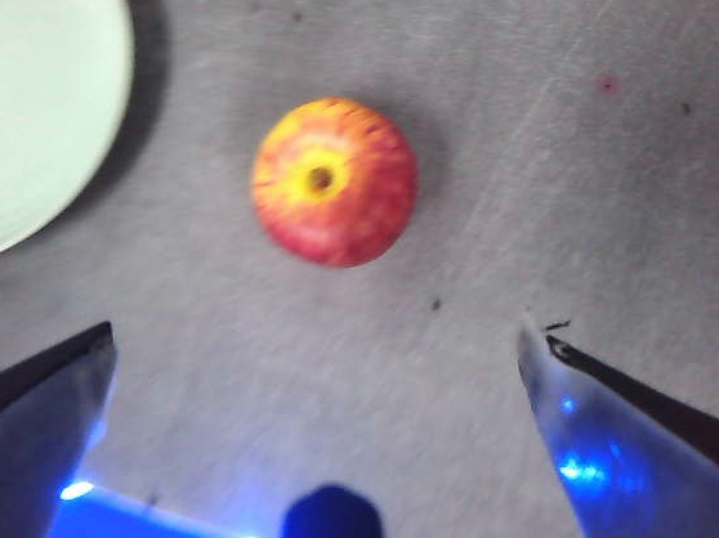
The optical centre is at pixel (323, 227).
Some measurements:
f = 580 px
Tell me the x, y and z of the apple as seen from the camera, in mm, with x forward, y left, z up.

231, -4, 20

